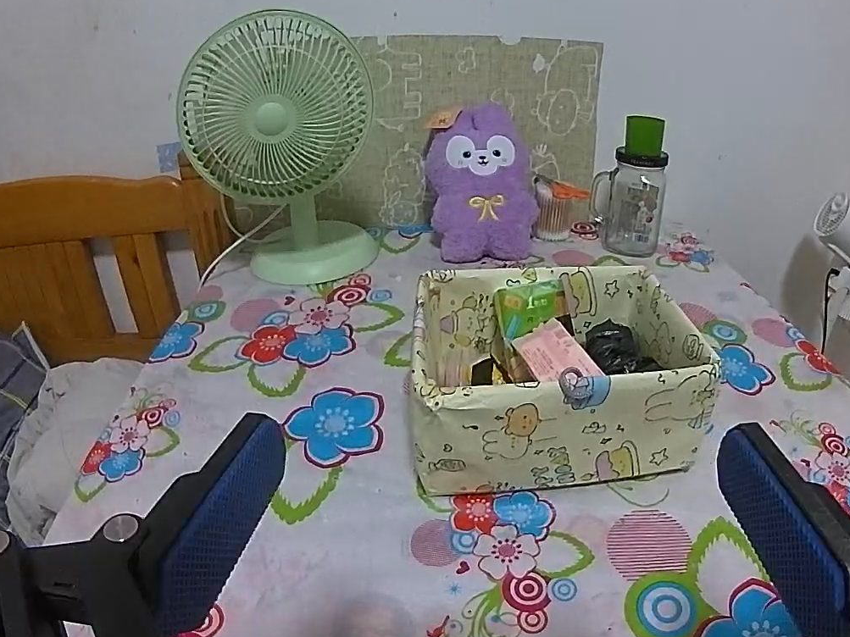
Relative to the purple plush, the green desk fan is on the left in the image.
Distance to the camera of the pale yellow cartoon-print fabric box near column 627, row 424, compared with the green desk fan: closer.
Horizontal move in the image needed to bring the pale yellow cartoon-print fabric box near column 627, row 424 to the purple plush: left.
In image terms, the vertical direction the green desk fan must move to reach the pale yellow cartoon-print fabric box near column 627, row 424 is down.
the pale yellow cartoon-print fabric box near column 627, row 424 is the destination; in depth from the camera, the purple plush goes closer
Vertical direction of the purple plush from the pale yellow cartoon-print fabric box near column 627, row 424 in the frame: up
